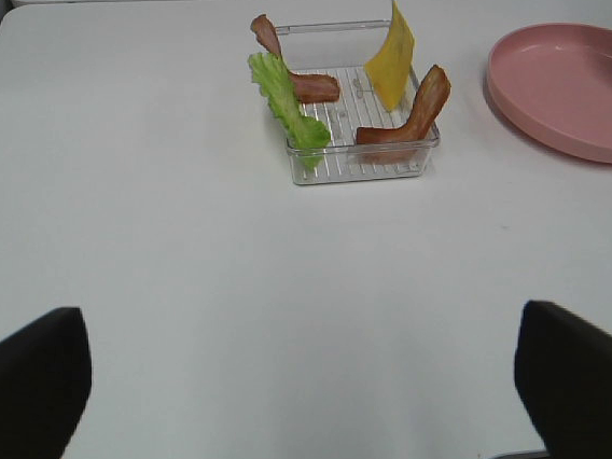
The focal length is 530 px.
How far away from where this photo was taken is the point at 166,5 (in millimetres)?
658

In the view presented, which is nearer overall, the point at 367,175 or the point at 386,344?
the point at 386,344

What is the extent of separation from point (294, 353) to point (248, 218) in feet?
0.42

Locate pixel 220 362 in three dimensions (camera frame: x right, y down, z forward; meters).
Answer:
(-0.060, 0.092, 0.376)

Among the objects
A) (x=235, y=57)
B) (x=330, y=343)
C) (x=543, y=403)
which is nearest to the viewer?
(x=543, y=403)

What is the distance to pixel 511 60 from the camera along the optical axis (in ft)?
1.92

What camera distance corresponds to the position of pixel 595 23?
0.65 m

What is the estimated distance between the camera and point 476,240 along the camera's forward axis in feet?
1.47

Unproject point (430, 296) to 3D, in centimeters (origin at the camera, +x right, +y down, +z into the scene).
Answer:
(9.5, 5.1, 41.3)

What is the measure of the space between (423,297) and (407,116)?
0.21 m

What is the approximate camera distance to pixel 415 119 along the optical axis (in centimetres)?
48.8

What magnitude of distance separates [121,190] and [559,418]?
1.402 feet

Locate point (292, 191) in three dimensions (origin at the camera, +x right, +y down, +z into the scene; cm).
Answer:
(-1.2, -3.4, 47.6)

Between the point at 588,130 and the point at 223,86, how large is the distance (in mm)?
373

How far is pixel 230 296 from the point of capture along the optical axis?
40.8 cm

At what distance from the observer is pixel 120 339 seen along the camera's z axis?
0.39 m

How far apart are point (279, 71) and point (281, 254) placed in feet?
0.57

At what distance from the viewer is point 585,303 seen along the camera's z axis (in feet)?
1.36

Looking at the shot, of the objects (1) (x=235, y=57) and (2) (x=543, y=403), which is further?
(1) (x=235, y=57)

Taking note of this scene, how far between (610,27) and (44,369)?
744 mm

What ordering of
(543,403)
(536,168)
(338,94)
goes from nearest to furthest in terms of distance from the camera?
(543,403)
(536,168)
(338,94)

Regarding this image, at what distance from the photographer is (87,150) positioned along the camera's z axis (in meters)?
0.50

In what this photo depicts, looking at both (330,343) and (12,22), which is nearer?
(330,343)
